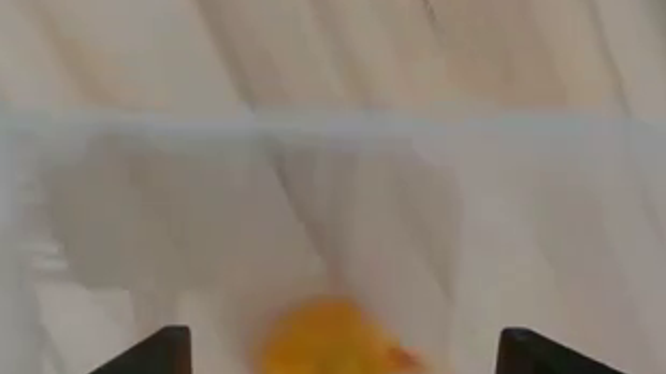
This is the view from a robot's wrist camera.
Question: Checking: how far is the spot at pixel (x=63, y=78) from my camera right now? Reply in plain English.
Answer: The distance between the lens and the spot at pixel (x=63, y=78) is 17.0cm.

Question: Give me the range from the camera to the spot at pixel (x=499, y=203). Reply in plain English.
Answer: The spot at pixel (x=499, y=203) has a depth from the camera of 20.6cm.

Question: Estimate depth: the spot at pixel (x=112, y=181). Reply in plain English.
Answer: The spot at pixel (x=112, y=181) appears at a camera distance of 17.6cm.

Question: distance camera the spot at pixel (x=555, y=102)
Reply in plain English.
Answer: From the lens, the spot at pixel (x=555, y=102) is about 20.6cm away.

Question: Can you tell if the spot at pixel (x=508, y=132) is more than 9cm away from the camera?
Answer: Yes

